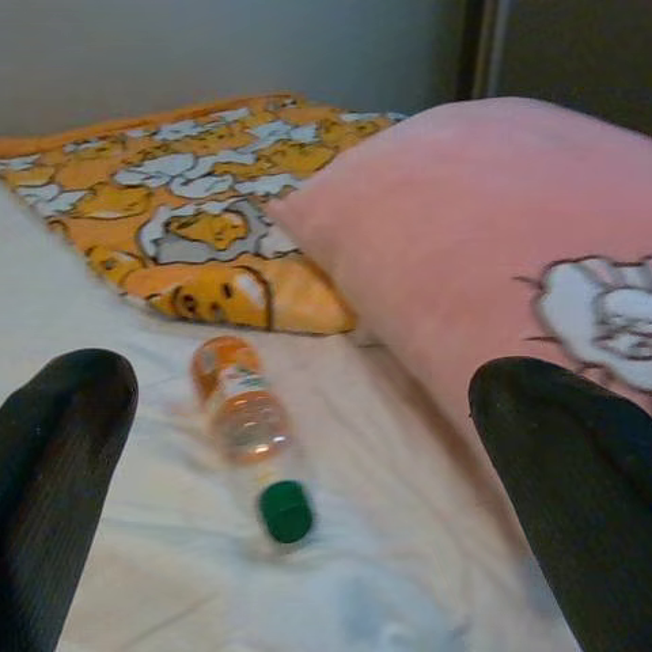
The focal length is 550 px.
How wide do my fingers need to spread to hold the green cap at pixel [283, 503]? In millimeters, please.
26 millimeters
